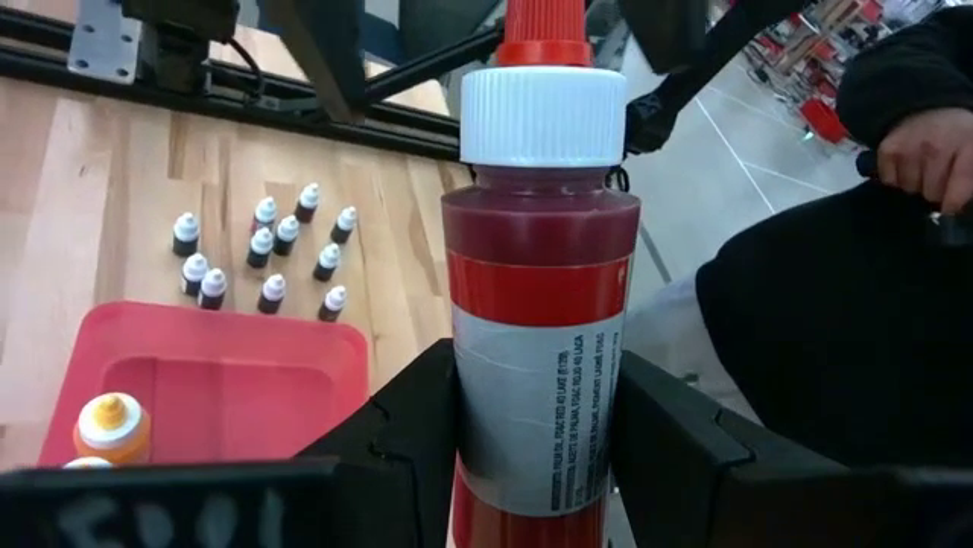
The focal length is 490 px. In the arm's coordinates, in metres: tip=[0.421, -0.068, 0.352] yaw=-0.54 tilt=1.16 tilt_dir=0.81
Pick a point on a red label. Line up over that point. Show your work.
Red label: at (519, 296)
Going straight down, the gripper lands at: (536, 364)
Error right in the picture ≈ -0.021 m
Error up in the picture ≈ -0.011 m (as if seen from straight overhead; perspective puts the point's pixel above the landing spot)
Picture right, in the arm's axes = (cos(yaw), sin(yaw)) = (cos(-0.54), sin(-0.54)) = (0.858, -0.514)
Picture up, in the arm's axes = (-sin(yaw), cos(yaw)) = (0.514, 0.858)
Move = error right × picture right + error up × picture up = -0.021 × (0.858, -0.514) + (-0.011) × (0.514, 0.858) = (-0.024, 0.001) m
New position = tip + move = (0.421, -0.068) + (-0.024, 0.001) = (0.397, -0.067) m
Length of the move = √((-0.024)² + 0.001²) = 0.024 m
Lined up already (within 0.02 m)? 0.024 ≥ 0.02, so no
